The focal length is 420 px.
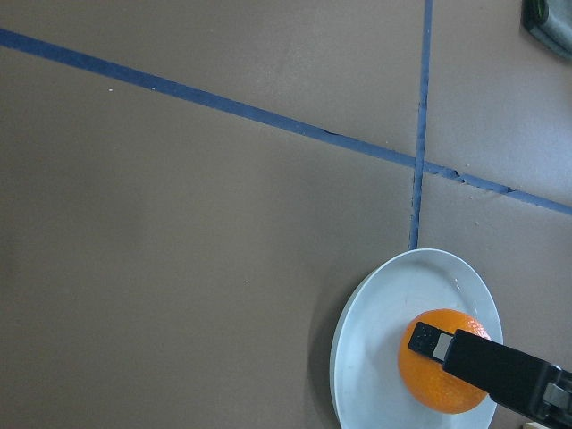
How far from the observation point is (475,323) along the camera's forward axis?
0.334 m

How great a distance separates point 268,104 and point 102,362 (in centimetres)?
20.6

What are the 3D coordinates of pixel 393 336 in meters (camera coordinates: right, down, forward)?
(0.090, 0.100, 0.348)

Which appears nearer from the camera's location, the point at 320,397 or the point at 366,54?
the point at 320,397

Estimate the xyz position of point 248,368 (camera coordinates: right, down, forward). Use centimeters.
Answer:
(-2.7, 10.6, 29.0)

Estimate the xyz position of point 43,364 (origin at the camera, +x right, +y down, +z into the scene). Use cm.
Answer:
(-13.7, 8.3, 23.3)

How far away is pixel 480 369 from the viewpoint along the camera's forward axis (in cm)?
26.1

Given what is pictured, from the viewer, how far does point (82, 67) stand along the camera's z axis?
0.829 feet

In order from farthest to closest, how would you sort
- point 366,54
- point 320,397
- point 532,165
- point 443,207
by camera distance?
point 532,165
point 443,207
point 366,54
point 320,397

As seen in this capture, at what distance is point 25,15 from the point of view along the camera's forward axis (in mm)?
240

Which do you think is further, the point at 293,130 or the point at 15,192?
the point at 293,130

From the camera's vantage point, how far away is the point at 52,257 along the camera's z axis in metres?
0.239

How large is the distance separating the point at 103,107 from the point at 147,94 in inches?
1.14

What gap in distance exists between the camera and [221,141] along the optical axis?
11.46 inches

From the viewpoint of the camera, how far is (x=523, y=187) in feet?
1.471

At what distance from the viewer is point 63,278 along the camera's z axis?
0.241m

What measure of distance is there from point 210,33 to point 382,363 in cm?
28.6

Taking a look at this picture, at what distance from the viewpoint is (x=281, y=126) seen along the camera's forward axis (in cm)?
31.5

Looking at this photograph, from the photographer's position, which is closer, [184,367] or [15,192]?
[15,192]

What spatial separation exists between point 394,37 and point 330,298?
0.783ft

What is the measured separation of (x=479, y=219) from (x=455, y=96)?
0.124 meters

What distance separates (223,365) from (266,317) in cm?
4.3

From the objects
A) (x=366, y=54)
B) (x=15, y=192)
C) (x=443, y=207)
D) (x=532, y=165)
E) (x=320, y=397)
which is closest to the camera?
(x=15, y=192)
